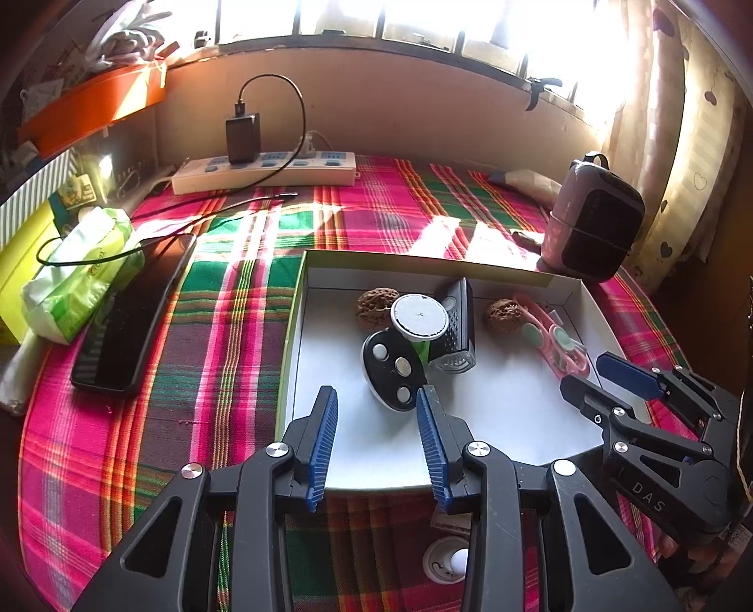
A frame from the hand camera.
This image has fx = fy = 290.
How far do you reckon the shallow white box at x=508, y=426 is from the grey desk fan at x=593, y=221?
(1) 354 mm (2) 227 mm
2
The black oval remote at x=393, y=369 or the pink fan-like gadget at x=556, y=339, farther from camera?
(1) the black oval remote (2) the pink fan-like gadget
2
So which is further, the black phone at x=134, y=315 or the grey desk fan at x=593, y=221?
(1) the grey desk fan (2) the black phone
1
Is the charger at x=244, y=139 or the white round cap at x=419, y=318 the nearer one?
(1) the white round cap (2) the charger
1
